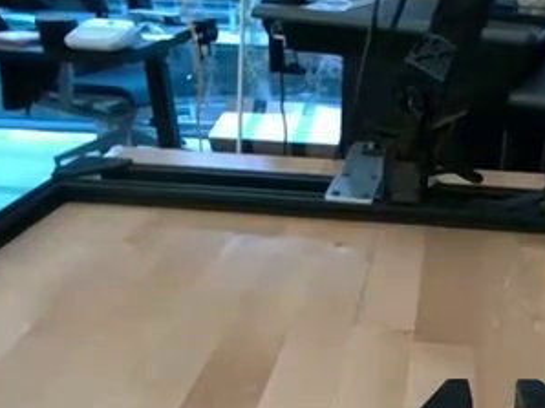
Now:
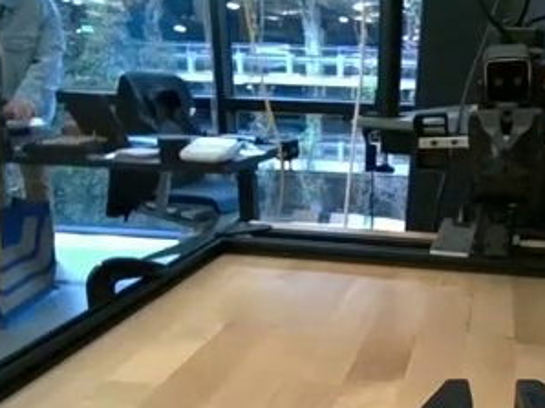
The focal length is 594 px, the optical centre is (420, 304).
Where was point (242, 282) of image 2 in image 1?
[78, 249]
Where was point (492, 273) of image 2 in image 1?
[402, 223]
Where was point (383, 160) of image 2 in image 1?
[291, 58]
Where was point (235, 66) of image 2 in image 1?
out of view
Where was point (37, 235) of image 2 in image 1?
out of view
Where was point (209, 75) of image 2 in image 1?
out of view
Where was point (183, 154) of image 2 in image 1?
[69, 40]
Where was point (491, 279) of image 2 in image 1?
[399, 232]
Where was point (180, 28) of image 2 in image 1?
out of view
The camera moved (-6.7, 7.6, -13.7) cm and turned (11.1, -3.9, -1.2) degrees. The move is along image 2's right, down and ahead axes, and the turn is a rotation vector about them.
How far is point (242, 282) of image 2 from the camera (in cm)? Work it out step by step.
In image 1: (78, 249)
Lens distortion: small
Without the rotation = (78, 249) rotated by (-11.1, 3.9, 1.2) degrees = (130, 358)
Disparity in x = 130 - 242 = -112 px
Pixels from centre = 130 - 420 = -290 px
Depth = (focal length * move right - pixels from centre * move ahead) / disparity = (594 * (-6.7) - (-290) * (-13.7)) / (-112) = (-3979.8 - 3973) / (-112) = -7952.8 / (-112) = 71.0 cm
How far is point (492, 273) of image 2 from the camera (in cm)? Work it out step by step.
In image 1: (402, 223)
Lens distortion: small
Without the rotation = (402, 223) rotated by (-11.1, 3.9, 1.2) degrees = (443, 339)
Disparity in y = 339 - 273 = 66 px
Pixels from centre = 339 - 304 = 35 px
Depth = (focal length * move down - pixels from centre * move ahead) / disparity = (594 * 7.6 - 35 * (-13.7)) / 66 = (4514.4 - (-479.5)) / 66 = 4993.9 / 66 = 75.7 cm
